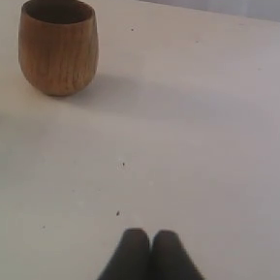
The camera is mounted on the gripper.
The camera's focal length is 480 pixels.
<question>Distance of the spot at <108, 204> from the lens?</question>
<answer>About 35.9 cm.</answer>
<question>Guess how far the spot at <68, 269> is from the lens.</question>
<answer>About 30.6 cm.</answer>
<question>How far are the spot at <270, 183> and the spot at <108, 204> from each other?</question>
<answer>About 13.9 cm.</answer>
